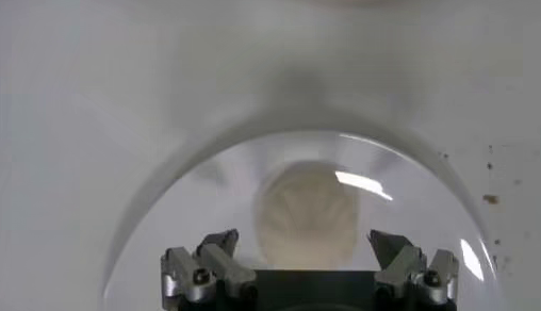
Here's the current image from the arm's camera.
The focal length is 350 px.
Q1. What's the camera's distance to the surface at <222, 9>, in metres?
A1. 0.292 metres

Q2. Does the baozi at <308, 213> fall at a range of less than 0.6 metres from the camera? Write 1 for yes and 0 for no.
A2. 1

